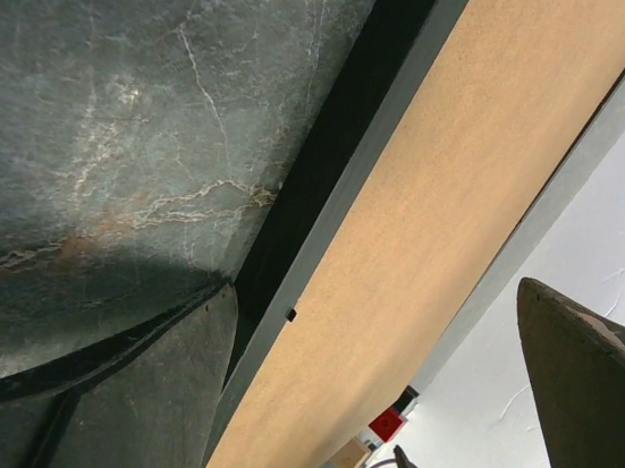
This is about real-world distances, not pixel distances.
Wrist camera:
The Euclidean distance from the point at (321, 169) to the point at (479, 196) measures 18.8 centimeters.
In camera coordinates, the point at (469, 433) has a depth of 89.5 centimeters.
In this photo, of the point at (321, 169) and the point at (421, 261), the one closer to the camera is the point at (321, 169).
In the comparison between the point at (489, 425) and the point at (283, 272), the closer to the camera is the point at (283, 272).
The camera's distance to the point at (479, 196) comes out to 29.5 centimeters.
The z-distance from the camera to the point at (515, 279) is 85.4 centimeters.
